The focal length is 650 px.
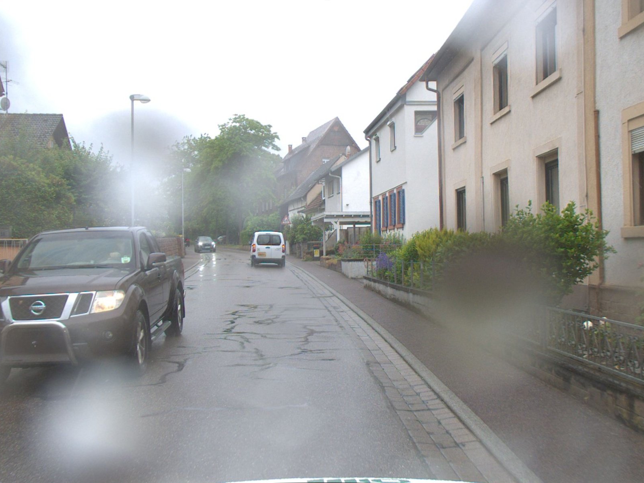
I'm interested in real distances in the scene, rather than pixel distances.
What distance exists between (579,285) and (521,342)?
1.81m

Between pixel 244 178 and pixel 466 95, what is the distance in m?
61.8

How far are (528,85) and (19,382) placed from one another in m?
10.5

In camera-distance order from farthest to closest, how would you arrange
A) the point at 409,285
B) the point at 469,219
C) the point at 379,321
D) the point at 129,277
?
1. the point at 469,219
2. the point at 409,285
3. the point at 379,321
4. the point at 129,277

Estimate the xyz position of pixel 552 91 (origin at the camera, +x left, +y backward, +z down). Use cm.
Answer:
(-414, -1163, -257)

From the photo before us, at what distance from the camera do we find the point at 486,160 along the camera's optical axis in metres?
15.8

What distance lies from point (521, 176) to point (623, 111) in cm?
431

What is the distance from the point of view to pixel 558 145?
11398mm

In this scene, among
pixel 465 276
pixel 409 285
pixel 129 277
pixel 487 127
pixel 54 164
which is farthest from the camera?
pixel 54 164

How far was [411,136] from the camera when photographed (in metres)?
26.8

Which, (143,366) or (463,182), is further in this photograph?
(463,182)

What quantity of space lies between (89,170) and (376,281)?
46.2 ft

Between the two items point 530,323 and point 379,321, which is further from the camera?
point 379,321

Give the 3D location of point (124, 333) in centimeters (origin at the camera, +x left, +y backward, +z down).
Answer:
(210, -692, 93)

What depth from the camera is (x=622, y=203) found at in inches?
359

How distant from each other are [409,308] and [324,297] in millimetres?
4881

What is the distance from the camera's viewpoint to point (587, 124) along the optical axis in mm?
10239

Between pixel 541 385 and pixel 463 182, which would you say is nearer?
pixel 541 385

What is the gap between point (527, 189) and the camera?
1302cm

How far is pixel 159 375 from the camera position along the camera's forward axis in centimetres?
737

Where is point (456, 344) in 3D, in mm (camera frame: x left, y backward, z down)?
(-1916, -9255, 1402)

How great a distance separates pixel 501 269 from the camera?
8927mm

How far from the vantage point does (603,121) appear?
31.7 ft
